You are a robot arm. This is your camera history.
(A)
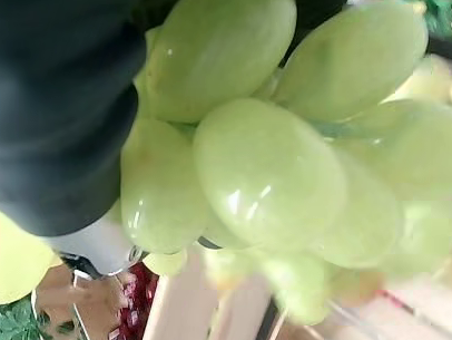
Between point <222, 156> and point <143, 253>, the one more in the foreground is point <222, 156>.
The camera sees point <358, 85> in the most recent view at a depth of 0.095 metres.
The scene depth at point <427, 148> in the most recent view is 0.093 metres.
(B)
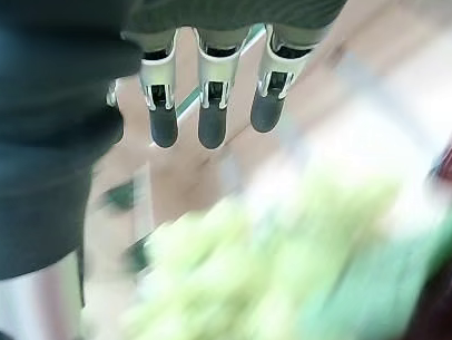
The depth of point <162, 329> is 0.187 metres.
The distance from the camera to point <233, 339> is 0.173 metres.
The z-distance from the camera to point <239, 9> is 0.089 metres.
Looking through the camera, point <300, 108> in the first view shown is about 0.099 metres away.
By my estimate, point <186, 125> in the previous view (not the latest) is 0.091 metres from the camera.
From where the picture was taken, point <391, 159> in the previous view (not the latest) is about 0.094 metres away.
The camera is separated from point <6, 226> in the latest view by 0.057 metres.
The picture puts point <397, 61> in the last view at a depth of 0.344 metres.
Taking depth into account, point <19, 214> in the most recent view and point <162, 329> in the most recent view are 0.153 metres apart.
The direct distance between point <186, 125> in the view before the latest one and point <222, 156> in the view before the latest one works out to 0.023 metres.
